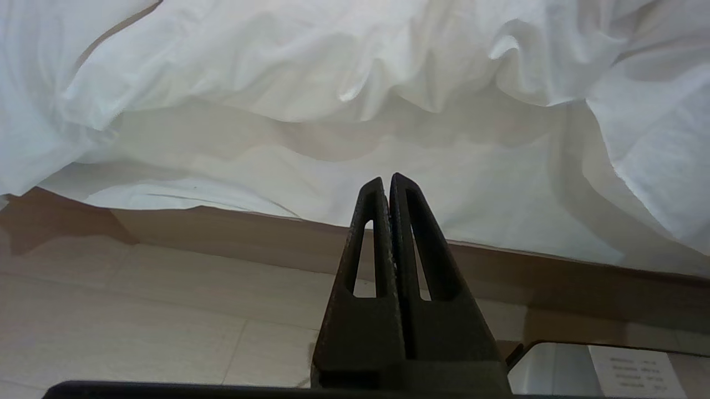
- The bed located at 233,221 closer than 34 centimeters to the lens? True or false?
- false
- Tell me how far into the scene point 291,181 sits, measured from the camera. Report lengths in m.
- 0.485 meters
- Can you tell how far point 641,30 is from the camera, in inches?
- 10.4 inches
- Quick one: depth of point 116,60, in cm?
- 34.5 centimeters
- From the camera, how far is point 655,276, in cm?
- 53.3 centimeters
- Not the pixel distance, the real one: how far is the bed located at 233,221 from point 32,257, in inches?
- 22.2 inches
